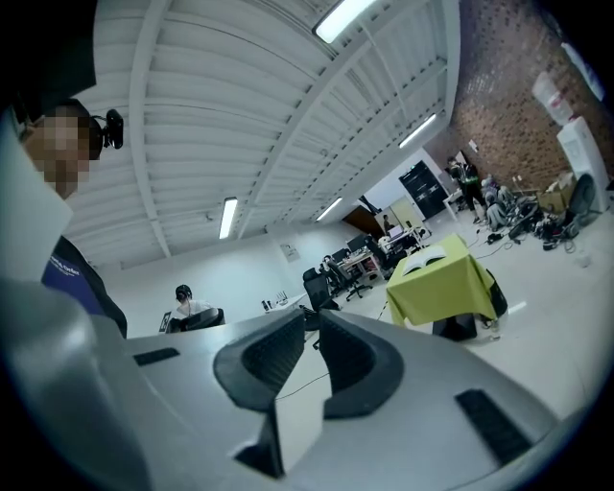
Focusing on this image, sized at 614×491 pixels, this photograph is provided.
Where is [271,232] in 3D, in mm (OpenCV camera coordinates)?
(-1132, -277, 4302)

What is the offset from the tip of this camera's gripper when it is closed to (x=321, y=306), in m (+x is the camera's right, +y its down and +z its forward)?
(0.178, 0.841, 1.797)

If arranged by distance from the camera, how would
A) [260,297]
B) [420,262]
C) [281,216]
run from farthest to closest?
[281,216]
[260,297]
[420,262]

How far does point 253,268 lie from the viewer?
3.58m

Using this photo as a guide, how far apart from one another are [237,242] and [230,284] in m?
1.15

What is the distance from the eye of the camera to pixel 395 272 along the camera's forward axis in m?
1.14

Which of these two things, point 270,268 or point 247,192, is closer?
point 247,192

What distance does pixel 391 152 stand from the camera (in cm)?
355.2

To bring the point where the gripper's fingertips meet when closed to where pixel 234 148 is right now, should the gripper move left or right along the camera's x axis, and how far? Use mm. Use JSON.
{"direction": "left", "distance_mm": 976}

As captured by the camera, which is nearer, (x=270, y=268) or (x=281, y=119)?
(x=281, y=119)

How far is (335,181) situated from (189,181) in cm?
347.4

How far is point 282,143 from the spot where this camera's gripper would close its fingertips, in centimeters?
221.9

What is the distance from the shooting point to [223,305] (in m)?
2.80

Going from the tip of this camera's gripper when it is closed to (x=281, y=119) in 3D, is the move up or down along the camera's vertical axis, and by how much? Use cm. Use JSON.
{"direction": "up", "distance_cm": 163.0}

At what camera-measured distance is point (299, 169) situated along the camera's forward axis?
2717mm

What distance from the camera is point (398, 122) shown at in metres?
2.43

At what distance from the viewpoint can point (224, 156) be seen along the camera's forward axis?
1.62m

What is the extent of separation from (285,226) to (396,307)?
412.2cm

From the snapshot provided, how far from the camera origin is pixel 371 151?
3.23m

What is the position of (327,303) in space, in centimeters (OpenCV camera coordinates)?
(25.7, 87.8, 196.2)

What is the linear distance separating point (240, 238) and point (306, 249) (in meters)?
2.06

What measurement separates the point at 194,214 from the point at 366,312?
350.3 cm

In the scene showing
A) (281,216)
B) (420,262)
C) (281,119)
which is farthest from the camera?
(281,216)

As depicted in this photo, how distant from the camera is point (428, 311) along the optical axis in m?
0.76

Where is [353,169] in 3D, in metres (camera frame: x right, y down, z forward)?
(1.240, -2.044, 3.762)

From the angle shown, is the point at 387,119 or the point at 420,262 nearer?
the point at 420,262

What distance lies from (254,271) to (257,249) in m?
0.64
